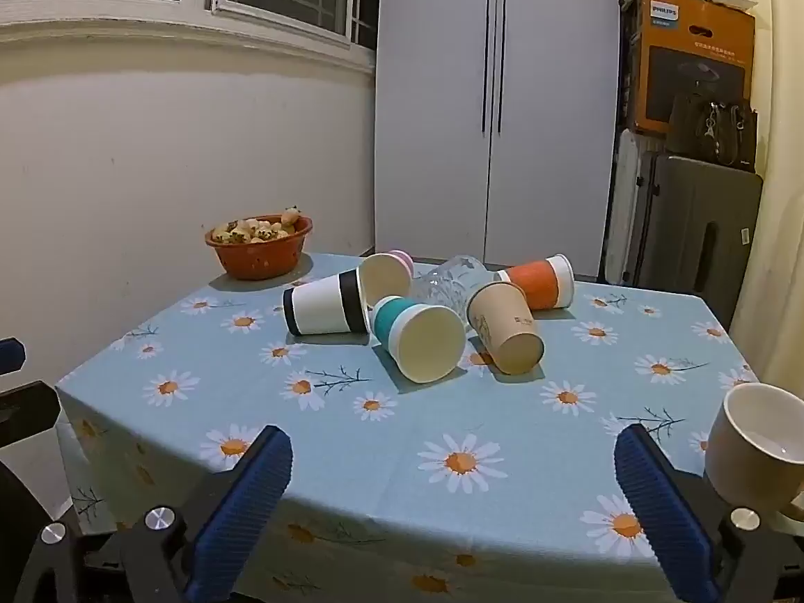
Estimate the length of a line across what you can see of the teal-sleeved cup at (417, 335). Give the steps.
True size ≈ 7.2 cm
Endpoints: (407, 378), (425, 303)
Size in pixels = √((425 − 407)² + (378 − 303)²) = 77 px
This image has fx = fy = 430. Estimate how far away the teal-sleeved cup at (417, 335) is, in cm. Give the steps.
Depth = focal length × true size / size in pixels = 430 × 7.2 / 77 = 40.2 cm
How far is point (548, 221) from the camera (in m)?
1.71
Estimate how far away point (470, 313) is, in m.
0.47
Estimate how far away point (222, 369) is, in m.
0.41
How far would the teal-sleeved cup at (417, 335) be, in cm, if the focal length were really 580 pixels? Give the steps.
Depth = focal length × true size / size in pixels = 580 × 7.2 / 77 = 54.2 cm
